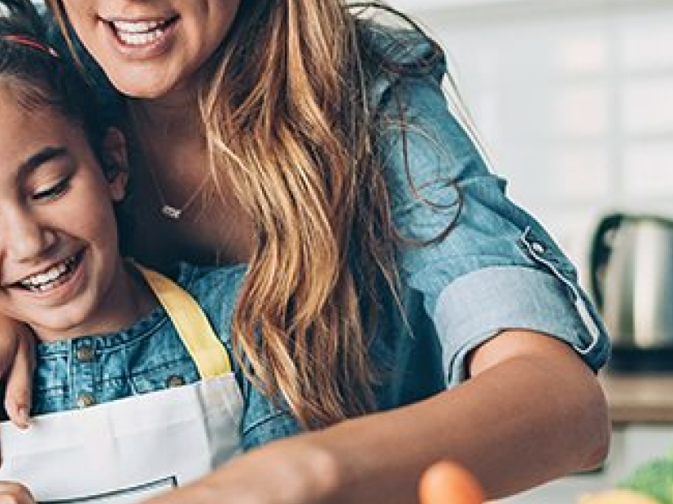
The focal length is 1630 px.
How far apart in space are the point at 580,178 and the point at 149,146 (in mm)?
1890

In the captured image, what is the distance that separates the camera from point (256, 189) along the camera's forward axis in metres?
1.54

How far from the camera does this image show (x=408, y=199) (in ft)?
4.94

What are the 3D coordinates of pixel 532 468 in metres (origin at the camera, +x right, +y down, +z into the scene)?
(0.15, 0.17, 1.29)

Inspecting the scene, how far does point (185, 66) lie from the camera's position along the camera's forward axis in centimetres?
150

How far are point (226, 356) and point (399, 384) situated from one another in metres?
0.18

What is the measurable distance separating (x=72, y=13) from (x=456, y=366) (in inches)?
19.5

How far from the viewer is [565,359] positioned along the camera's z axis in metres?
1.36

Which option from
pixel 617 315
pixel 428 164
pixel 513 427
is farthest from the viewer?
pixel 617 315

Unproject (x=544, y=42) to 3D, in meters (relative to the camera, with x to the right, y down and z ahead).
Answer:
(0.44, -0.44, 3.45)

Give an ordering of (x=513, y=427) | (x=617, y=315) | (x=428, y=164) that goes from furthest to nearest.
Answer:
(x=617, y=315) → (x=428, y=164) → (x=513, y=427)

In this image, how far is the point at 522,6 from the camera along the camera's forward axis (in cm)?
333

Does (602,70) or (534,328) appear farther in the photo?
(602,70)

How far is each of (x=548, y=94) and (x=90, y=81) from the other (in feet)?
6.28

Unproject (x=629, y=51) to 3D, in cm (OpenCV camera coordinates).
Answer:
(60, -41, 337)

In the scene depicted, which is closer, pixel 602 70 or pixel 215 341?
pixel 215 341

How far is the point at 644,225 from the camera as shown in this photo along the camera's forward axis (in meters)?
3.11

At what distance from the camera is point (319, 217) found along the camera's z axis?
4.97 feet

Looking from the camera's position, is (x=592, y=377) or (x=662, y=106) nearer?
(x=592, y=377)

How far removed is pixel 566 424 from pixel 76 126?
577 millimetres

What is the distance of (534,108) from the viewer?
3476 millimetres

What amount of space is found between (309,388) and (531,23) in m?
2.09

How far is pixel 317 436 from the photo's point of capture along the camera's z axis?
107 cm
